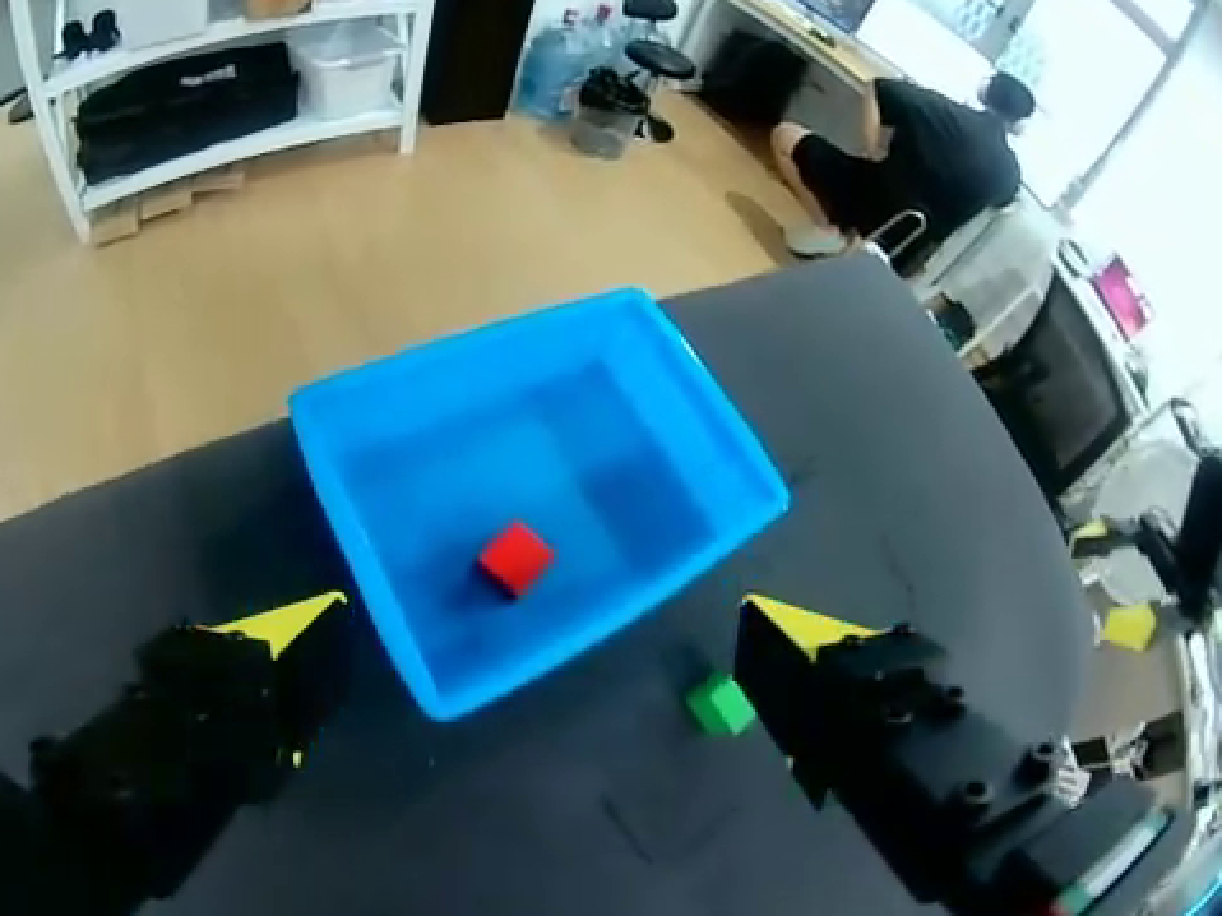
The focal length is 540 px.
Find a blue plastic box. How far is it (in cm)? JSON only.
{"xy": [577, 422], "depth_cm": 35.6}
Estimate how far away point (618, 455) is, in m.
0.351
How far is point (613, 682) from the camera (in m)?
0.276
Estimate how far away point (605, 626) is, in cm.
22.0
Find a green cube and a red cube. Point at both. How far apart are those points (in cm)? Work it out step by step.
Green cube: at (718, 702), depth ≈ 25.3 cm
Red cube: at (514, 560), depth ≈ 26.8 cm
Offset in the image plane ≈ 14.0 cm
Depth offset = 26.8 - 25.3 = 1.5 cm
Distance = sqrt(offset in the image plane^2 + depth offset^2) = sqrt(14.0^2 + 1.5^2) = 14.1 cm
